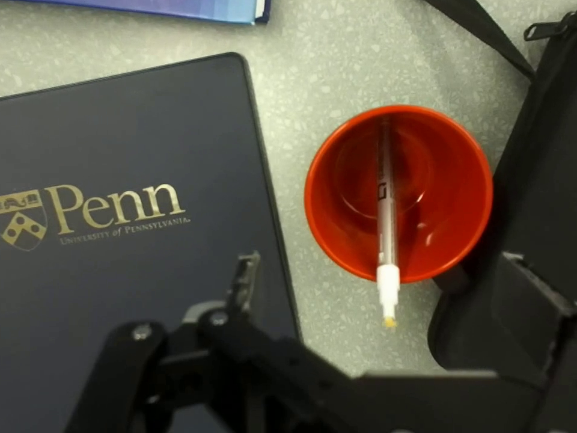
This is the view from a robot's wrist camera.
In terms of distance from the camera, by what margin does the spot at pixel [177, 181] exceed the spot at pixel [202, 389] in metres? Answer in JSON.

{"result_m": 0.185}

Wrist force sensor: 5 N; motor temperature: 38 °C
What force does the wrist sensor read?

The wrist force sensor reads 5 N.

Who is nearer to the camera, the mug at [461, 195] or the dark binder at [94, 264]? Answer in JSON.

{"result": "mug"}

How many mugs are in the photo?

one

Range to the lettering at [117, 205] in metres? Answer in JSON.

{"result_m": 0.305}

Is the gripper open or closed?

open

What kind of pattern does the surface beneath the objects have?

light speckles

